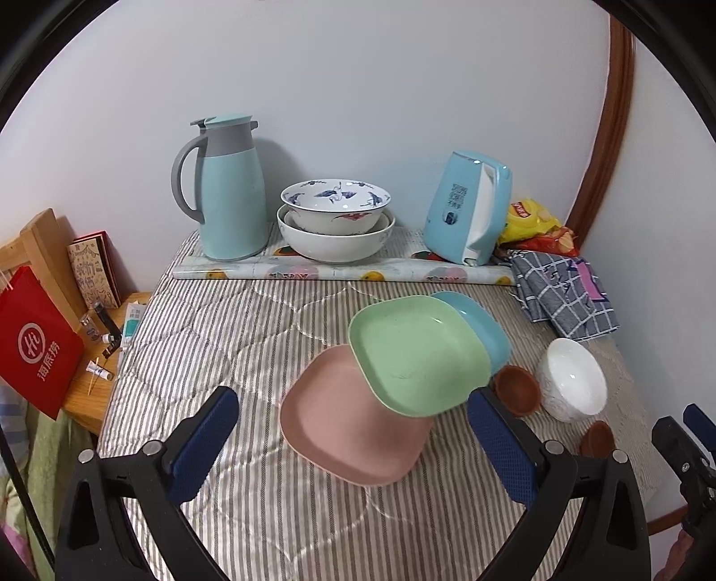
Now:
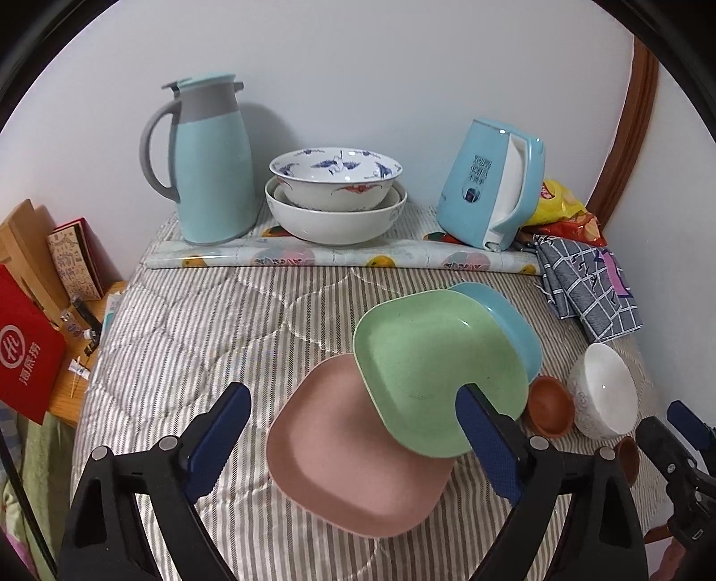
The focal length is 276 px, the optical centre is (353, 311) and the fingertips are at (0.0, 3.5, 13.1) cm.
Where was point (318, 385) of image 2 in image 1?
[321, 369]
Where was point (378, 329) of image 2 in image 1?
[368, 327]
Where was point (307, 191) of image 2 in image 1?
[312, 217]
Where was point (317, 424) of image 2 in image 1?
[320, 400]
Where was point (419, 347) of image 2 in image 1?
[402, 340]
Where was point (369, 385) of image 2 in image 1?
[363, 368]
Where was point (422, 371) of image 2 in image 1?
[404, 358]
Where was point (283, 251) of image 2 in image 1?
[292, 267]
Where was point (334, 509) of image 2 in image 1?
[335, 466]
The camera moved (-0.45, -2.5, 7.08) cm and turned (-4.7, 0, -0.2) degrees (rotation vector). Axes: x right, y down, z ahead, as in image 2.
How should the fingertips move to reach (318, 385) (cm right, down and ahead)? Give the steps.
In image 1: (321, 369)
Lens distortion: small
Corrected for the turn = (321, 369) rotated by (4.7, 0, 0.2) degrees = (321, 346)
Disparity in y = 346 − 385 = -39 px
Pixels from centre = 346 − 311 = 35 px
Depth = (focal length × move down − pixels from centre × move ahead) ÷ disparity = (276 × (-2.5) − 35 × 7.08) ÷ (-39) = (-690 − 247.8) ÷ (-39) = -937.8 ÷ (-39) = 24.0 cm
Right of the camera ≈ -3.2 cm
Down from the camera ≈ 6.7 cm
Offset = (right, down, depth) − fingertips = (-3.2, 6.7, 24.0) − (0.0, 3.5, 13.1) = (-3.2, 3.2, 10.9) cm
Would closing now pinch that exact spot? no
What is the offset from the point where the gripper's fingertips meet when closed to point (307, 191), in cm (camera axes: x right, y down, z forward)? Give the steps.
In image 1: (312, 217)
Lens distortion: small
Corrected for the turn = (312, 217) rotated by (4.7, 0, 0.2) degrees = (311, 191)
Disparity in x = 311 − 307 = 4 px, too small to triangulate
Depth ≈ 29.5 cm
Right of the camera ≈ -5.3 cm
Down from the camera ≈ -13.9 cm
Offset = (right, down, depth) − fingertips = (-5.3, -13.9, 29.5) − (0.0, 3.5, 13.1) = (-5.3, -17.4, 16.4) cm
Would closing now pinch that exact spot? no
